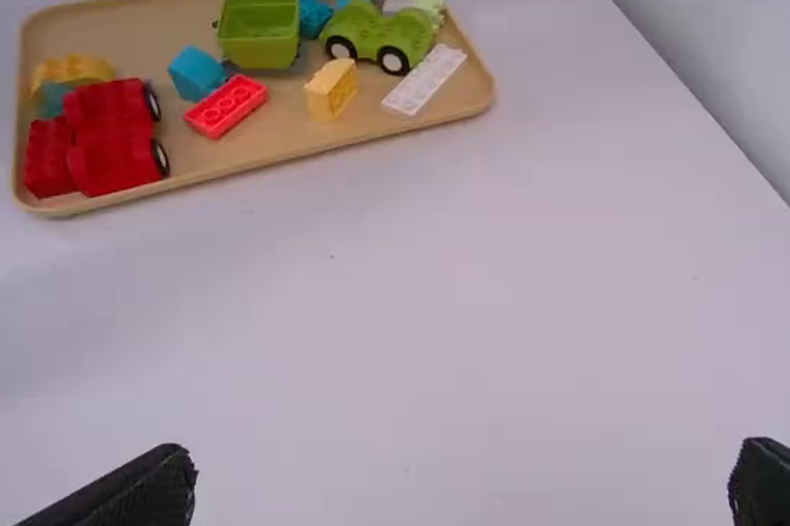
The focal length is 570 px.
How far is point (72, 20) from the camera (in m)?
0.533
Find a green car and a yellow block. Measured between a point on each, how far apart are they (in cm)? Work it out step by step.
Green car: at (395, 42), depth ≈ 48.9 cm
Yellow block: at (332, 87), depth ≈ 44.9 cm
Difference across the image ≈ 6.9 cm
Depth difference = 48.9 - 44.9 = 4.0 cm
Distance = sqrt(difference across the image^2 + depth difference^2) = sqrt(6.9^2 + 4.0^2) = 8.0 cm
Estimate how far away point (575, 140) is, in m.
0.473
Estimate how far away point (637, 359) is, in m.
0.361
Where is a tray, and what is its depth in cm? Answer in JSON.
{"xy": [139, 29], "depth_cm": 52.9}
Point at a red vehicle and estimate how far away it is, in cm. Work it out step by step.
Position in the image: (104, 140)
Edge pixels: (28, 150), (153, 130)
Size in pixels = sqrt((153 - 28)^2 + (150 - 130)^2) = 127 px
True size ≈ 9.1 cm
Depth = focal length * true size / size in pixels = 570 * 9.1 / 127 = 40.8 cm
